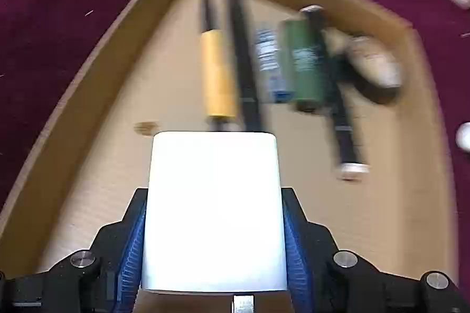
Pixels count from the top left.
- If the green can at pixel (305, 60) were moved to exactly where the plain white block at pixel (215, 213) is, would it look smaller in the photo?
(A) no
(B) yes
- A
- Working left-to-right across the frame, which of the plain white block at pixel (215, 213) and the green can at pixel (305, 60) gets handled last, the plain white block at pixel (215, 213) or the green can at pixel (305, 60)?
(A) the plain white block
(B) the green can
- B
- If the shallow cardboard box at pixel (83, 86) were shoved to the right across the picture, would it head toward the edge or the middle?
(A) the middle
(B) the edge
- A
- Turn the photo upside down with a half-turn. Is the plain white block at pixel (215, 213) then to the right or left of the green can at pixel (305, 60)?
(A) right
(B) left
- A
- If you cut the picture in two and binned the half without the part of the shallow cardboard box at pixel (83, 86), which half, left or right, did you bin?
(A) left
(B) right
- B
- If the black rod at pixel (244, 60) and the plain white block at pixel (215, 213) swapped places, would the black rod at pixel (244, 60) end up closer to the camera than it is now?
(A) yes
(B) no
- A
